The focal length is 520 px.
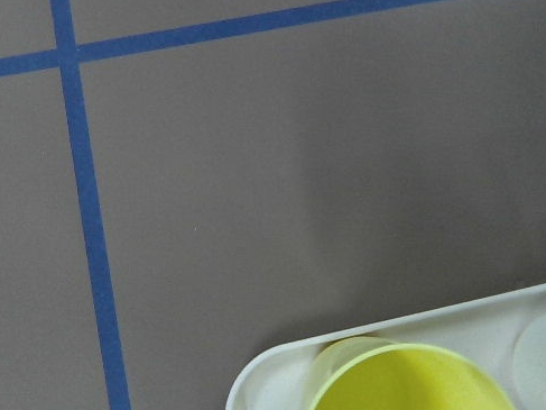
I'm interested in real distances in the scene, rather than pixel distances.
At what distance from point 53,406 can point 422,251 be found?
19.8 centimetres

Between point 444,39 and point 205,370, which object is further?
point 444,39

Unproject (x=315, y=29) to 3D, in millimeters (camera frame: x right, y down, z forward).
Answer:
(23, -94, 278)

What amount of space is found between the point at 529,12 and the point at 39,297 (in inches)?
11.73

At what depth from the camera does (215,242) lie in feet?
0.87

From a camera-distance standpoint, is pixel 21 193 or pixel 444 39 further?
pixel 444 39

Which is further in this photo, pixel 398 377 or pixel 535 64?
pixel 535 64

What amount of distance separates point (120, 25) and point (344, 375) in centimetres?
21.3

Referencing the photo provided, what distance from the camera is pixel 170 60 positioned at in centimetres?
27.2

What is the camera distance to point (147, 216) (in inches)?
10.38

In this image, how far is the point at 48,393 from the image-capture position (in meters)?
0.25

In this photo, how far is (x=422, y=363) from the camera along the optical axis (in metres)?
0.23

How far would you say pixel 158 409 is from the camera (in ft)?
0.84

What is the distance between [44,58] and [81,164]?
60 mm

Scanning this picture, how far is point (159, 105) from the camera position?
0.27 m

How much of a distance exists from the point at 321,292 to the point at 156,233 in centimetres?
8.8

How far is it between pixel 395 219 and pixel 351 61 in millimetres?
87

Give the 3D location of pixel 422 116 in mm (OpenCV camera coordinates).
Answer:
(78, -47, 276)

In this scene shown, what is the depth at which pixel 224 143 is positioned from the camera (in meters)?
0.27

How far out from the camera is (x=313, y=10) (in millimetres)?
279

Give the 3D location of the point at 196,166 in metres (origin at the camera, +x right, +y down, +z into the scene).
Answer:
(-0.039, -0.020, 0.267)
